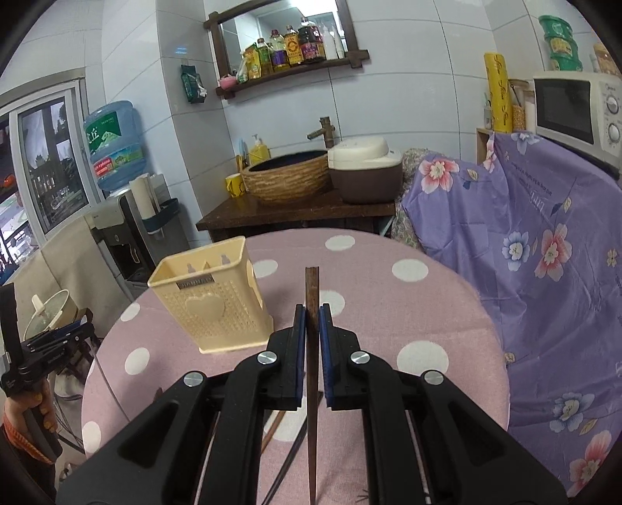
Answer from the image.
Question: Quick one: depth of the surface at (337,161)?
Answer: around 26.2 inches

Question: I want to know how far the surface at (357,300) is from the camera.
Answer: around 15.2 inches

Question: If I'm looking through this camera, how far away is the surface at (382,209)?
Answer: around 27.9 inches

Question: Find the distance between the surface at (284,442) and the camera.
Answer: around 8.0 inches

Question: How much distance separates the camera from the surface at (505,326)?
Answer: around 20.4 inches

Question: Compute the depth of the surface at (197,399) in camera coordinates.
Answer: around 2.0 inches

